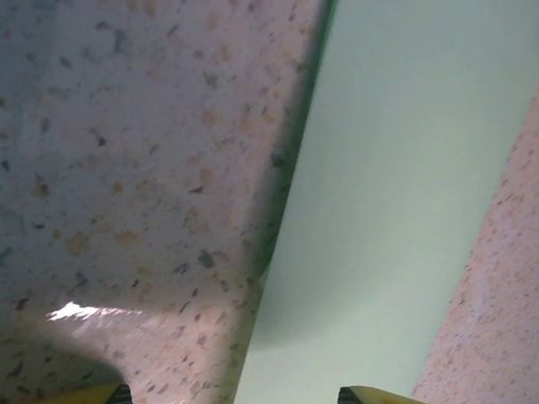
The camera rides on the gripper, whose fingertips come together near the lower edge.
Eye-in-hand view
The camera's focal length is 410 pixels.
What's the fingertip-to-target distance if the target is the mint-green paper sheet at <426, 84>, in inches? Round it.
Around 4 in to the mint-green paper sheet at <426, 84>.
